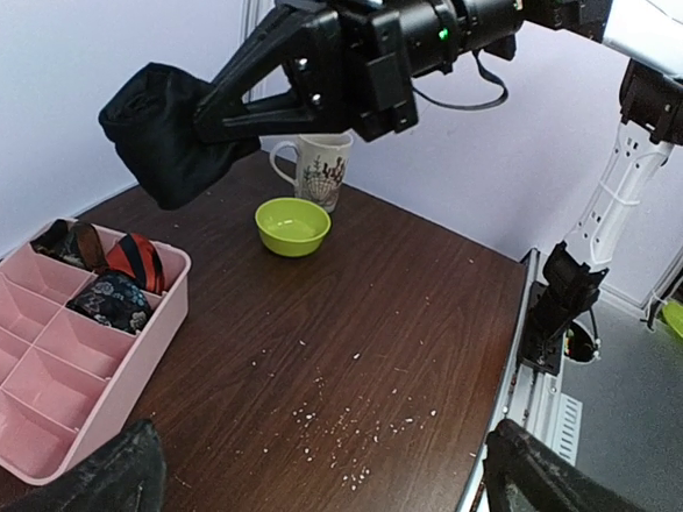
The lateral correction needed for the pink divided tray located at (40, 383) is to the left.
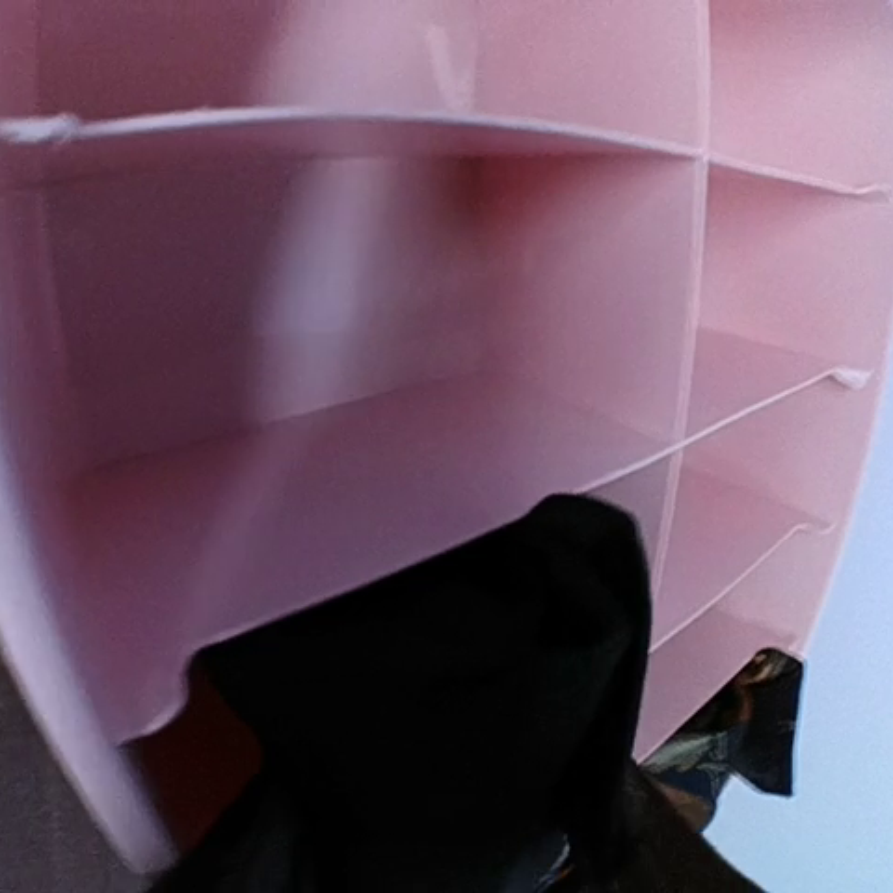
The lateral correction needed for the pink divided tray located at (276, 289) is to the left.
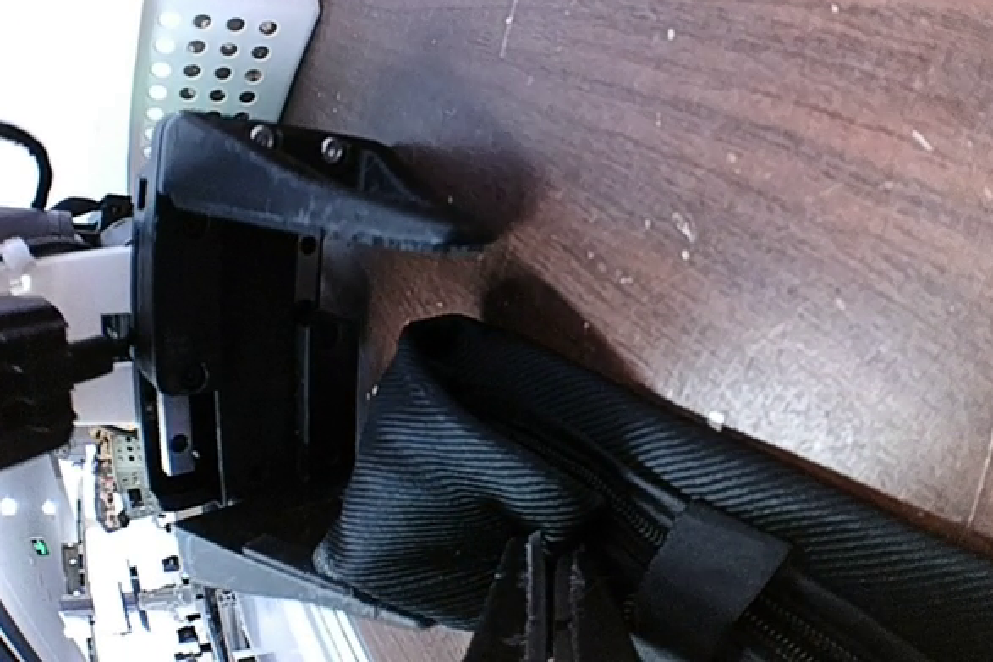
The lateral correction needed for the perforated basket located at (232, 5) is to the left.
